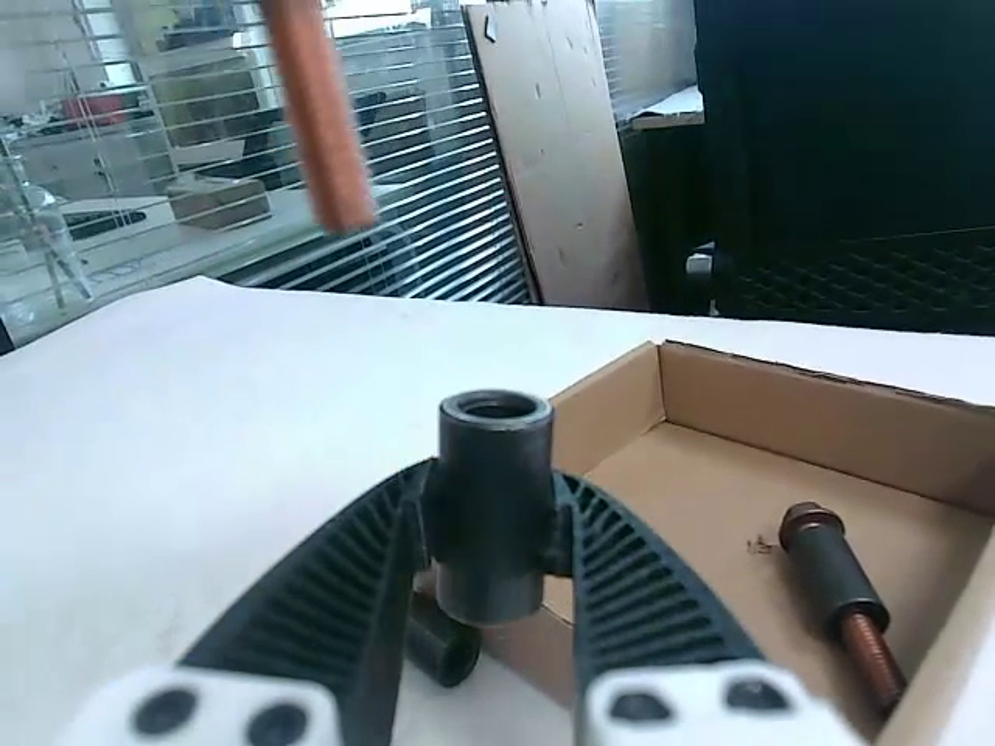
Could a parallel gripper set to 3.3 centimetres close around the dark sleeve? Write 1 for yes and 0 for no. 1
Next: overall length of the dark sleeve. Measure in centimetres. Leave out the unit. 3.9
